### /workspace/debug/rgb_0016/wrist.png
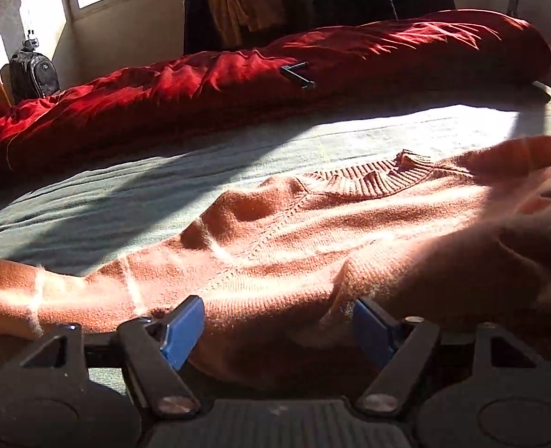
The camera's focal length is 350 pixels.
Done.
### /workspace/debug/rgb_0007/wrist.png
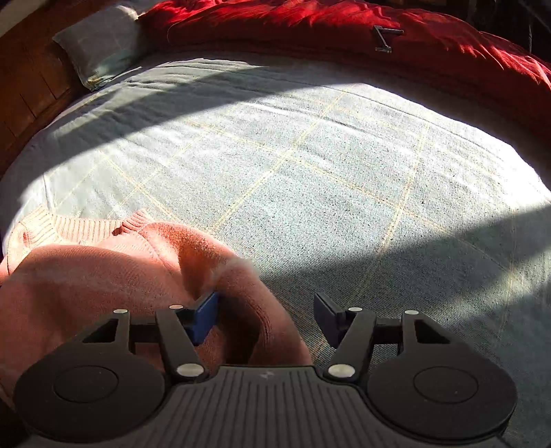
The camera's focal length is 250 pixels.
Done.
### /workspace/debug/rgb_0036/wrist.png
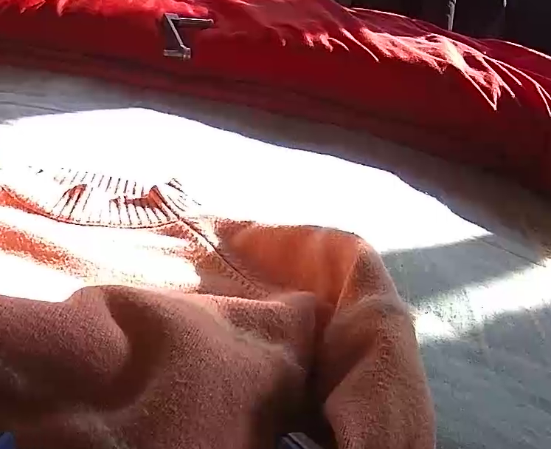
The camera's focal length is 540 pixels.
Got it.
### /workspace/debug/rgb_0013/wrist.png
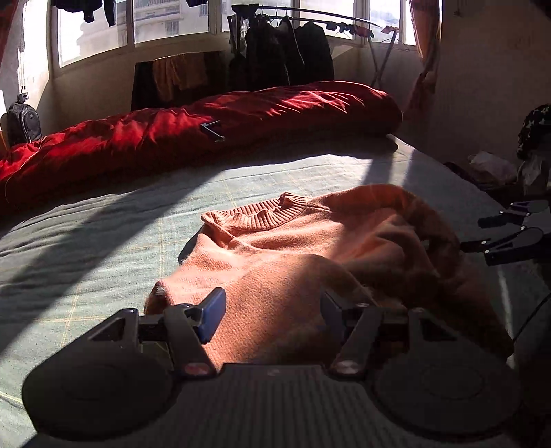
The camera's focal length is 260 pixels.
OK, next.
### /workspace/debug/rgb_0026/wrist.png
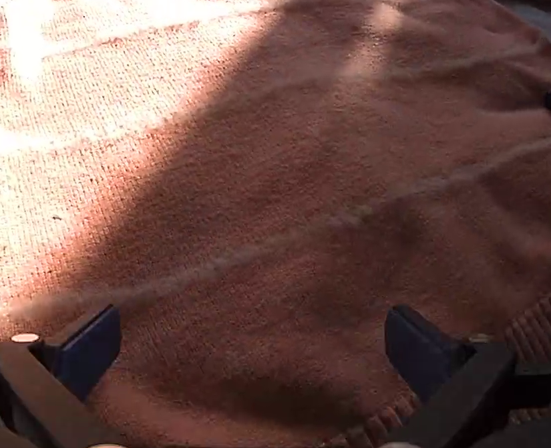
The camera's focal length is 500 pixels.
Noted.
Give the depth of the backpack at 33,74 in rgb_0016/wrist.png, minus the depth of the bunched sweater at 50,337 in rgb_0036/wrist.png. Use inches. 42.3 in.
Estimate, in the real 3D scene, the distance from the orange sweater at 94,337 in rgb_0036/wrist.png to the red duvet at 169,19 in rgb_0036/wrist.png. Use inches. 26.7 in.
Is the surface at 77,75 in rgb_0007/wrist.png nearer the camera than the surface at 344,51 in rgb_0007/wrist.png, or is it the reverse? The surface at 344,51 in rgb_0007/wrist.png.
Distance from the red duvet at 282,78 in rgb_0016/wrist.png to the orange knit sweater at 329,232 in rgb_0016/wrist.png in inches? 19.6 in.
